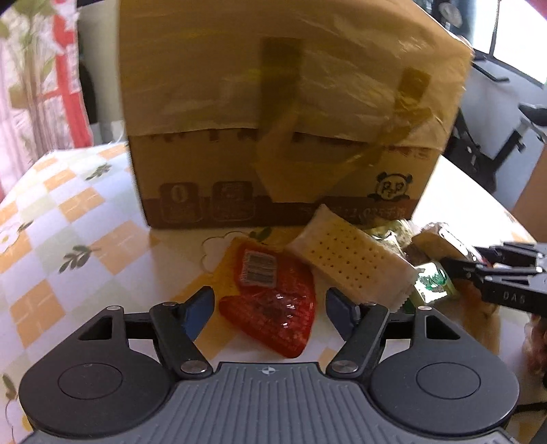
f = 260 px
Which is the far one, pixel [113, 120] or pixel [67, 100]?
pixel [113, 120]
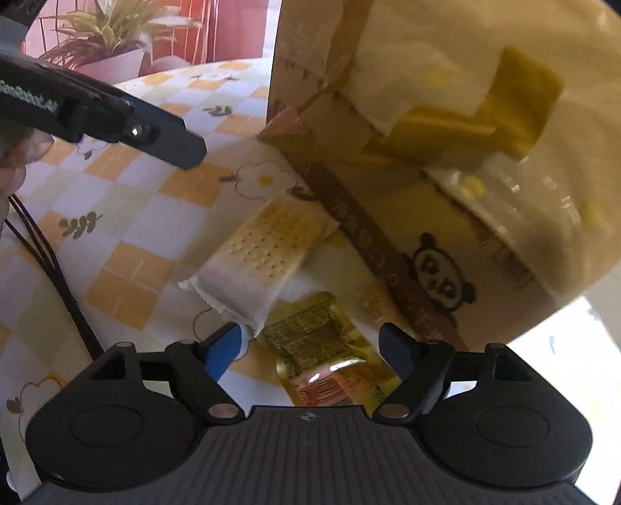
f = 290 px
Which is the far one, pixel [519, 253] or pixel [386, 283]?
pixel [386, 283]
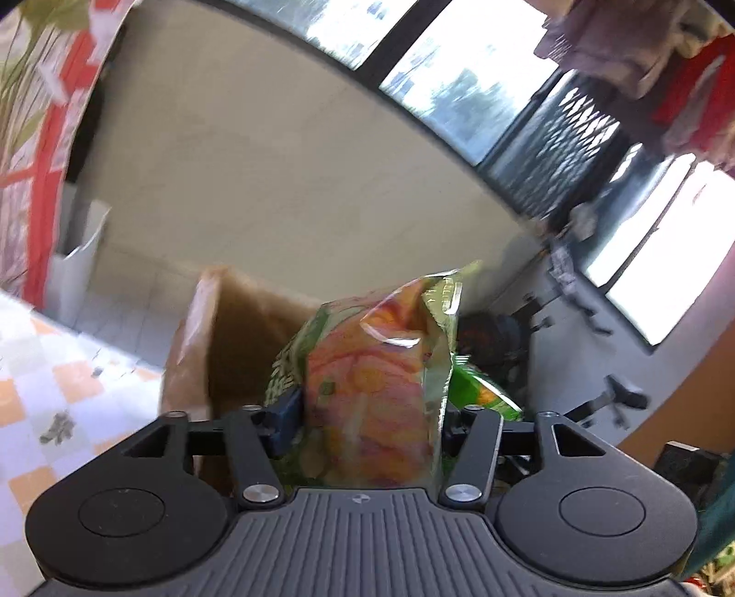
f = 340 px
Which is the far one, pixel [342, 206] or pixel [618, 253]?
pixel [618, 253]
